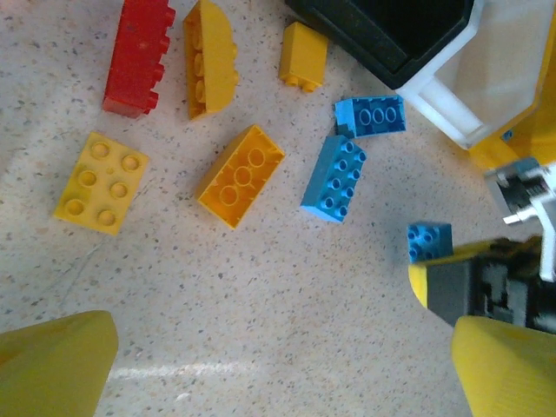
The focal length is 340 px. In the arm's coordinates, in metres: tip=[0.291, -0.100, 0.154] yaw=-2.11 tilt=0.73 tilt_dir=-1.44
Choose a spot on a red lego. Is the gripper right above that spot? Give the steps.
Red lego: pixel (142, 43)
Going straight down, the gripper lands at: (153, 254)
Error right in the image ≈ -0.011 m
Error up in the image ≈ 0.116 m
Image right, in the arm's axes = (cos(yaw), sin(yaw)) = (cos(-2.11), sin(-2.11)) = (-0.513, -0.858)
Image up, in the arm's axes = (-sin(yaw), cos(yaw)) = (0.858, -0.513)
Move = error right · image right + error up · image up = -0.011 · (-0.513, -0.858) + 0.116 · (0.858, -0.513) = (0.105, -0.050) m
Target = tip + move = (0.291, -0.100) + (0.105, -0.050) = (0.396, -0.150) m
Length of the move = √(0.105² + (-0.050)²) = 0.116 m
Lined up (within 0.02 m)? 0.116 ≥ 0.02, so no
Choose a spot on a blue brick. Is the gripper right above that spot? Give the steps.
Blue brick: pixel (336, 173)
Going straight down, the gripper lands at: (153, 254)
Error right in the image ≈ 0.135 m
Error up in the image ≈ 0.054 m
Image right, in the arm's axes = (cos(yaw), sin(yaw)) = (cos(-2.11), sin(-2.11)) = (-0.513, -0.858)
Image up, in the arm's axes = (-sin(yaw), cos(yaw)) = (0.858, -0.513)
Move = error right · image right + error up · image up = 0.135 · (-0.513, -0.858) + 0.054 · (0.858, -0.513) = (-0.023, -0.144) m
Target = tip + move = (0.291, -0.100) + (-0.023, -0.144) = (0.268, -0.244) m
Length of the move = √((-0.023)² + (-0.144)²) = 0.146 m
Lined up (within 0.02 m)? 0.146 ≥ 0.02, so no
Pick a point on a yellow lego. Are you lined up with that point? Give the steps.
Yellow lego: pixel (240, 173)
Going straight down, the gripper lands at: (153, 254)
Error right in the image ≈ 0.052 m
Error up in the image ≈ 0.051 m
Image right, in the arm's axes = (cos(yaw), sin(yaw)) = (cos(-2.11), sin(-2.11)) = (-0.513, -0.858)
Image up, in the arm's axes = (-sin(yaw), cos(yaw)) = (0.858, -0.513)
Move = error right · image right + error up · image up = 0.052 · (-0.513, -0.858) + 0.051 · (0.858, -0.513) = (0.017, -0.071) m
Target = tip + move = (0.291, -0.100) + (0.017, -0.071) = (0.308, -0.171) m
Length of the move = √(0.017² + (-0.071)²) = 0.073 m
Lined up (within 0.02 m)? 0.073 ≥ 0.02, so no
